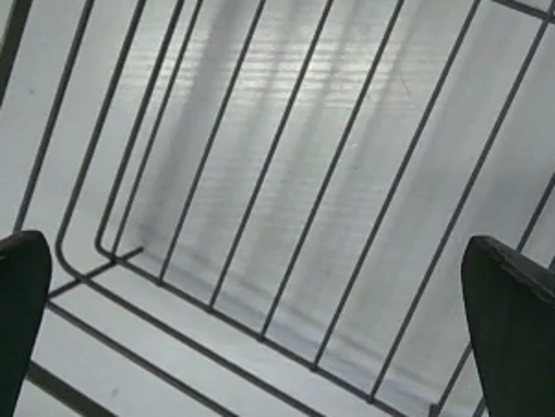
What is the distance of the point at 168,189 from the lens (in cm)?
38.2

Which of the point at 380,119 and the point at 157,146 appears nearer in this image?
the point at 380,119

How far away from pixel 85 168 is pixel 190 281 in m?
0.081

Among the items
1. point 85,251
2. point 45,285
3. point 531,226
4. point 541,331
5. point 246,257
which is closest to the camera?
point 541,331

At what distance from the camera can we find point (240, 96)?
35.8cm

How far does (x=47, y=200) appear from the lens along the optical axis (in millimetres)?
413

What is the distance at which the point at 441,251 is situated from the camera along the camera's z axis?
13.19 inches

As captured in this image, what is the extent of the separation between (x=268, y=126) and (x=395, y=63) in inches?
2.75

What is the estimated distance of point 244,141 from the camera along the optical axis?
36.1 cm

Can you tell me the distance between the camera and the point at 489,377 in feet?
0.433

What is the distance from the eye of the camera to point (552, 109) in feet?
1.012

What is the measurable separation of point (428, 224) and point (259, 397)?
132 mm

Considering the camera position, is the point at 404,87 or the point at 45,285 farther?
the point at 404,87

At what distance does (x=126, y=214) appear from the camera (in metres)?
0.397

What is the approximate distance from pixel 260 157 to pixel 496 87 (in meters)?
0.118

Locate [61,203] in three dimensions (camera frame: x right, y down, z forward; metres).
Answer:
(-0.123, -0.003, 0.410)

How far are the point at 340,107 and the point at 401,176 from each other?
0.043 meters

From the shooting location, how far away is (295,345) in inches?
14.60

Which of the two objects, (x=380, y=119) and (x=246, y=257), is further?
(x=246, y=257)

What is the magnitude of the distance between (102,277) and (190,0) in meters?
0.161

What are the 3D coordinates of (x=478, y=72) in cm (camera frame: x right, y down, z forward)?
(8.9, -6.0, 31.6)

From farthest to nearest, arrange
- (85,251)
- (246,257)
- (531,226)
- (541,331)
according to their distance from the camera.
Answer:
1. (85,251)
2. (246,257)
3. (531,226)
4. (541,331)

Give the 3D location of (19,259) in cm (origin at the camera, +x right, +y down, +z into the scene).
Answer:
(-4.8, 0.9, 13.4)
